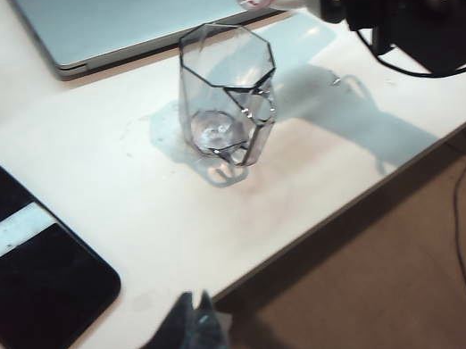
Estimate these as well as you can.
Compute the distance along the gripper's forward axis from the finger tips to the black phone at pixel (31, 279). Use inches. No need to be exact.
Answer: 6 in
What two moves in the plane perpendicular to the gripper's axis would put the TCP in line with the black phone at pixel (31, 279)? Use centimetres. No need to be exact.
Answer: 14 cm to the left, then 14 cm down
